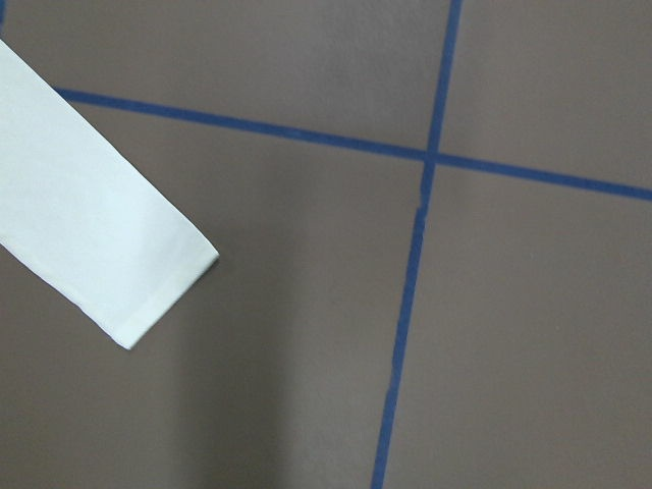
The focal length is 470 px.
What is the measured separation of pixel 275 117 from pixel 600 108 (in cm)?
28.1

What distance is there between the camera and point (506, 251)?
40.3 cm

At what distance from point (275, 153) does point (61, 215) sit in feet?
0.634

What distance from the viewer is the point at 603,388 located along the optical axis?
0.398 metres

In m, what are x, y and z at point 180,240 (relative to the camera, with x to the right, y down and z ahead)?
(-0.126, -0.002, 0.405)

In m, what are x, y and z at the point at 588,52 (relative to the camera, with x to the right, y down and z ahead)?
(0.227, -0.166, 0.408)

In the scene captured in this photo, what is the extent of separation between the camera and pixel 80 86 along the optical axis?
0.413 m

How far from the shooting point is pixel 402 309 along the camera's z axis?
40.2 cm

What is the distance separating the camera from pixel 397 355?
0.401m

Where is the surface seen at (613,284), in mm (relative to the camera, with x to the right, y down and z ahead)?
(244, 36, 401)

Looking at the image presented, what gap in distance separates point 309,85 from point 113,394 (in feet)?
1.033

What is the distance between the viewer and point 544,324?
15.77 inches

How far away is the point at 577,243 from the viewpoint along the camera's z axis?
1.322 ft

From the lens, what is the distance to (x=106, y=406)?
0.401m

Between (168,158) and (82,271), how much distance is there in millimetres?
122

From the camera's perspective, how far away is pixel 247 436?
0.399 metres

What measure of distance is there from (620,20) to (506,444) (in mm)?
379

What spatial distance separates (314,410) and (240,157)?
0.740ft
